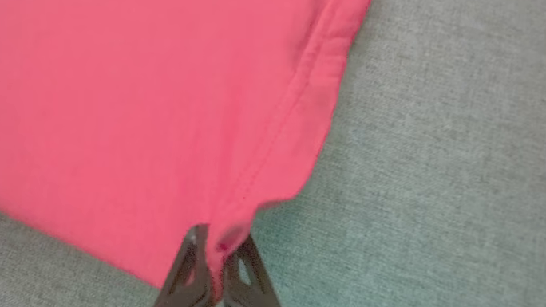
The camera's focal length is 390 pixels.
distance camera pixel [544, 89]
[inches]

Around 7.1 in.

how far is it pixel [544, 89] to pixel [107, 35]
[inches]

Around 7.2 in.

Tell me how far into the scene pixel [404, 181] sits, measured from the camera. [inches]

Around 6.3 in.

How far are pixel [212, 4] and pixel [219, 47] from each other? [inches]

Around 0.9 in.

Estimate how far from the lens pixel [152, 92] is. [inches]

Around 6.1 in.

